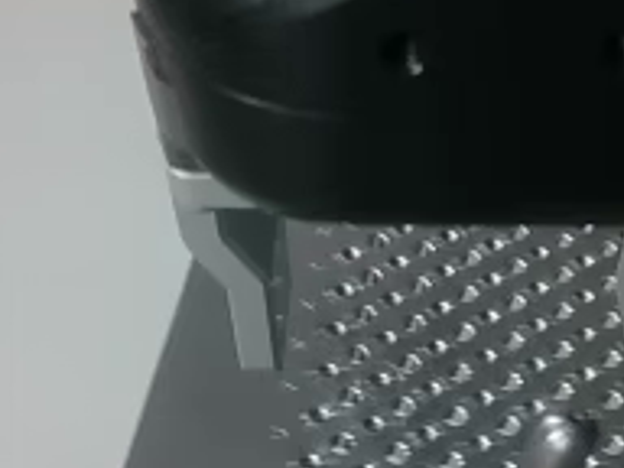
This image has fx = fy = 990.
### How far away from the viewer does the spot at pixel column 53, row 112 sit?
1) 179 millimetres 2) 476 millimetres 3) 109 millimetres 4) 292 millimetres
2

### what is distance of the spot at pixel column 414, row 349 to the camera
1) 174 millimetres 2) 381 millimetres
2

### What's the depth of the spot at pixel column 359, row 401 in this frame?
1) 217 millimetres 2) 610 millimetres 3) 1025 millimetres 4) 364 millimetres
4

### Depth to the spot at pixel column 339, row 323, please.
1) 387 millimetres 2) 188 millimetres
1

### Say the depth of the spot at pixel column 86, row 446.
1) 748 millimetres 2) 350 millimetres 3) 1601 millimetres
2

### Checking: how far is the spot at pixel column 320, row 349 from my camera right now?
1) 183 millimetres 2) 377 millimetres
2

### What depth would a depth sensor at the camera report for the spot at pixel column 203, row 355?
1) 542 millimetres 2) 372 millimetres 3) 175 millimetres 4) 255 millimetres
2

